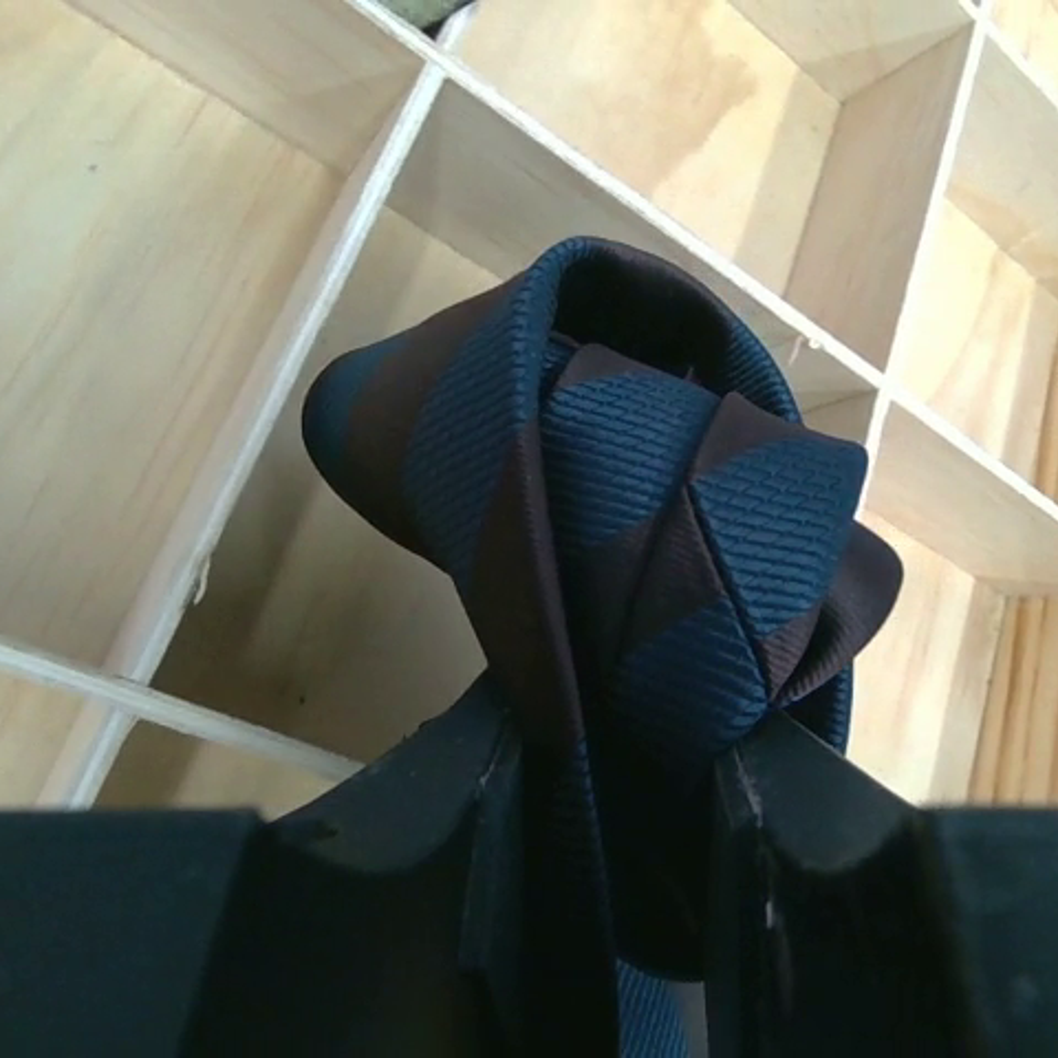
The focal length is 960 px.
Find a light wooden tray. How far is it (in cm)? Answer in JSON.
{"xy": [73, 225], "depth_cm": 16.1}
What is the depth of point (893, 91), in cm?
24.6
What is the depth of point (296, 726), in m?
0.17
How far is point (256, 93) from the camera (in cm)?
17.4
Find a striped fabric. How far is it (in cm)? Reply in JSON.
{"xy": [567, 441], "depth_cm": 9.8}
